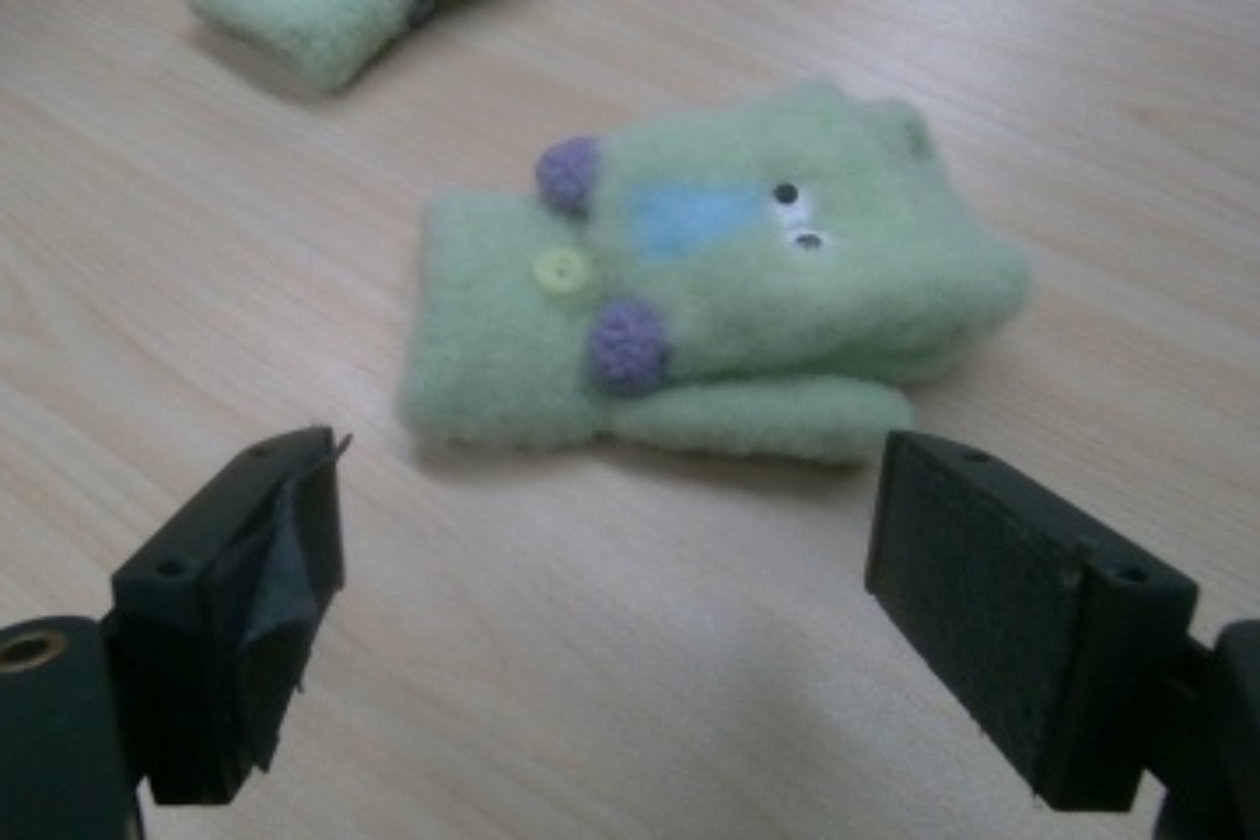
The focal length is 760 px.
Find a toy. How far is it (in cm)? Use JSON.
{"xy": [750, 271], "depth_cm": 13.2}
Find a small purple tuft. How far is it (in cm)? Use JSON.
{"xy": [568, 162], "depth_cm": 15.3}
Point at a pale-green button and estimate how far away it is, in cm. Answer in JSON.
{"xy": [565, 267], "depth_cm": 14.5}
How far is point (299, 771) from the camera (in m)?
0.121
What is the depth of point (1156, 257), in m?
0.160
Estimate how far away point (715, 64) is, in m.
0.197
